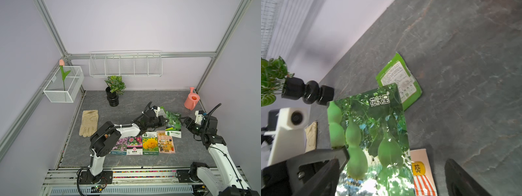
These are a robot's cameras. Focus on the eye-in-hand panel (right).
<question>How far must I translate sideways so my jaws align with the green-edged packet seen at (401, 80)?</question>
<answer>Measured left/right from the fingertips, the green-edged packet seen at (401, 80) sits 2.5 cm right.</answer>
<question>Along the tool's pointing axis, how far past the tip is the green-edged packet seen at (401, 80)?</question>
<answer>Moving straight along its axis, the tool tip reaches the level of the green-edged packet seen at (401, 80) after 23.9 cm.</answer>
